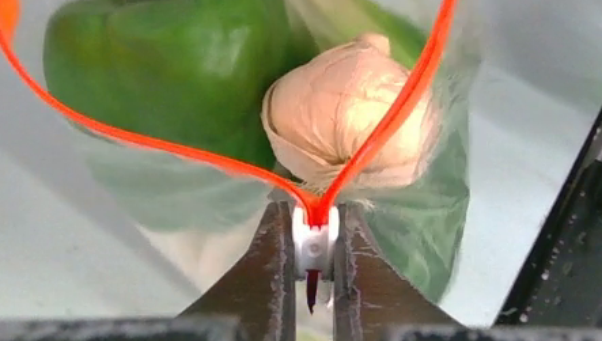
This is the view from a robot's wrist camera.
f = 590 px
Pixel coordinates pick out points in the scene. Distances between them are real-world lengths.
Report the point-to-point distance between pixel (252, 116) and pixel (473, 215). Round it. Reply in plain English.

That's roughly 10 in.

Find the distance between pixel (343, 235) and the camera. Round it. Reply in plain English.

The camera is 5 in from pixel (343, 235).

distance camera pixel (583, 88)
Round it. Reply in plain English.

Looks like 17 in.

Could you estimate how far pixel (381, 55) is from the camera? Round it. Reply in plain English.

The depth is 7 in.

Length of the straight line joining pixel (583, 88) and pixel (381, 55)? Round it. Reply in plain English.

Straight line: 13 in.

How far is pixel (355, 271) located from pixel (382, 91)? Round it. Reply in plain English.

Approximately 3 in.

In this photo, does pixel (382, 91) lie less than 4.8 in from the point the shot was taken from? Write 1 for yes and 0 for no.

0

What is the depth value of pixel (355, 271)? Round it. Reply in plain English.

It's about 4 in away.

